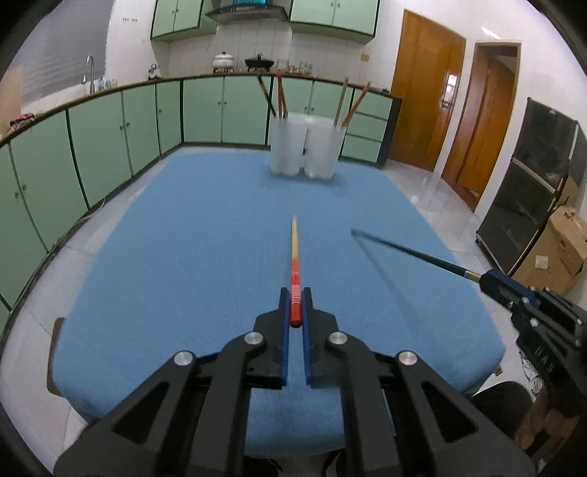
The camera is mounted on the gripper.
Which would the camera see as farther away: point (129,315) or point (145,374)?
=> point (129,315)
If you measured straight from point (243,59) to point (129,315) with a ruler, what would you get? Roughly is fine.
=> 2.7 meters
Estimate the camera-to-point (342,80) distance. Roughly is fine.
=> 2.0 meters
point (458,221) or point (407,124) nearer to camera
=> point (458,221)
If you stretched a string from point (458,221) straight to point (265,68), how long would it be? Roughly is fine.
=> 2.3 meters
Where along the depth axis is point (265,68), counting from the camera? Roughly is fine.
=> 1.8 meters
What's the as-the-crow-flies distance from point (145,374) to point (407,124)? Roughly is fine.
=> 3.0 meters
